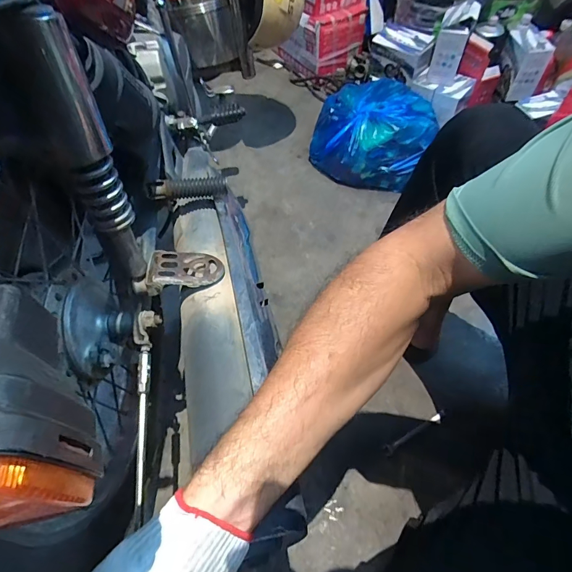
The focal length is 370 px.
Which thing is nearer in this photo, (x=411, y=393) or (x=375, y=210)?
(x=411, y=393)

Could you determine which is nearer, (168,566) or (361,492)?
(168,566)

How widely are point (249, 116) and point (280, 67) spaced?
1.269ft

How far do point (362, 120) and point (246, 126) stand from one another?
1.565ft

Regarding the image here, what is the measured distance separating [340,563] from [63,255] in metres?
0.629

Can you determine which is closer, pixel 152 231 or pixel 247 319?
pixel 247 319

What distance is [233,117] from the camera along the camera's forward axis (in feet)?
2.645

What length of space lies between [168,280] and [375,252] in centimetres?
26.9

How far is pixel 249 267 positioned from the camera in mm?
490

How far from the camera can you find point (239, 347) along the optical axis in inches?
16.20

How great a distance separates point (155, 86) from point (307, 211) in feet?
1.596

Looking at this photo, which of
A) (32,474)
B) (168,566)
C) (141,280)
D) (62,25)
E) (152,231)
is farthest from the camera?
(152,231)

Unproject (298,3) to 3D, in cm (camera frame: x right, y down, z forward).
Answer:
(2.9, -67.8, 88.3)

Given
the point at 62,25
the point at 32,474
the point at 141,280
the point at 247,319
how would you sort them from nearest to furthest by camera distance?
1. the point at 32,474
2. the point at 62,25
3. the point at 247,319
4. the point at 141,280

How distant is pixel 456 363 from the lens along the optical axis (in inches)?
30.55

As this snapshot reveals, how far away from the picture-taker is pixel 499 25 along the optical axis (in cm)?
121.0

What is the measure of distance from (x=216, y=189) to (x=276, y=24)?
58.4cm

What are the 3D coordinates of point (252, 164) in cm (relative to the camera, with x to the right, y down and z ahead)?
(-10.4, -38.3, 115.6)

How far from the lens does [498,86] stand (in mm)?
1165

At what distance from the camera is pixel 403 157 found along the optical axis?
3.329 feet

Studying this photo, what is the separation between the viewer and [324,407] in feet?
0.868

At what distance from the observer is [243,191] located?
1.077 metres

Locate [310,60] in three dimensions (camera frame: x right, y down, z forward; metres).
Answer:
(0.093, -0.863, 1.411)
